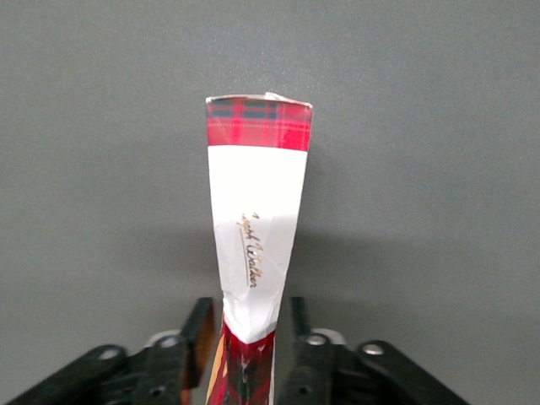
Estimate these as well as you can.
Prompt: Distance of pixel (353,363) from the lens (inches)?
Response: 4.3 inches

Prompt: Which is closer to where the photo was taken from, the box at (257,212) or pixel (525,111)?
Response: the box at (257,212)

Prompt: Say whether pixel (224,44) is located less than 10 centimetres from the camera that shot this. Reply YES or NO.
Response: NO

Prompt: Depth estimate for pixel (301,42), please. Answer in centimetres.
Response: 21.6 centimetres

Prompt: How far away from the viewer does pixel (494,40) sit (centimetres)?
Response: 21.0 centimetres

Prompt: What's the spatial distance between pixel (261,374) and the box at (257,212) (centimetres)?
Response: 7.2 centimetres

